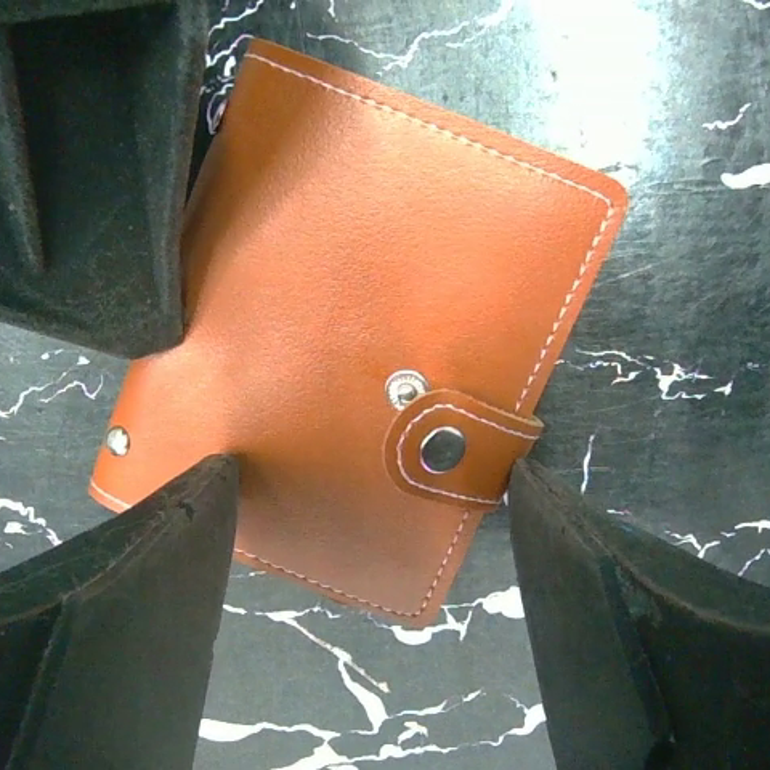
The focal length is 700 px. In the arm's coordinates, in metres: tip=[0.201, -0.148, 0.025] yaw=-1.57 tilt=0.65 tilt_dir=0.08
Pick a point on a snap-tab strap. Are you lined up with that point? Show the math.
Snap-tab strap: at (456, 441)
Where the gripper would land if lowered straight down: (369, 473)
Gap right in the picture ≈ 0.018 m
Gap up in the picture ≈ 0.009 m
Picture right, in the arm's axes = (cos(yaw), sin(yaw)) = (cos(-1.57), sin(-1.57)) = (0.001, -1.000)
Picture up, in the arm's axes = (-sin(yaw), cos(yaw)) = (1.000, 0.001)
Move = gap right × picture right + gap up × picture up = 0.018 × (0.001, -1.000) + 0.009 × (1.000, 0.001) = (0.009, -0.018) m
New position = tip + move = (0.201, -0.148) + (0.009, -0.018) = (0.210, -0.166) m
Distance to move = √(0.009² + (-0.018)²) = 0.02012 m
Lined up (within 0.02 m)? 0.02012 ≥ 0.02, so no
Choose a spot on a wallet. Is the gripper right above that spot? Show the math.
Wallet: at (395, 241)
Where the gripper would land if lowered straight down: (369, 473)
Gap right in the picture ≈ 0.005 m
Gap up in the picture ≈ 0.049 m
Picture right, in the arm's axes = (cos(yaw), sin(yaw)) = (cos(-1.57), sin(-1.57)) = (0.001, -1.000)
Picture up, in the arm's axes = (-sin(yaw), cos(yaw)) = (1.000, 0.001)
Move = gap right × picture right + gap up × picture up = 0.005 × (0.001, -1.000) + 0.049 × (1.000, 0.001) = (0.049, -0.005) m
New position = tip + move = (0.201, -0.148) + (0.049, -0.005) = (0.250, -0.153) m
Distance to move = √(0.049² + (-0.005)²) = 0.049 m
Lined up (within 0.02 m)? 0.049 ≥ 0.02, so no
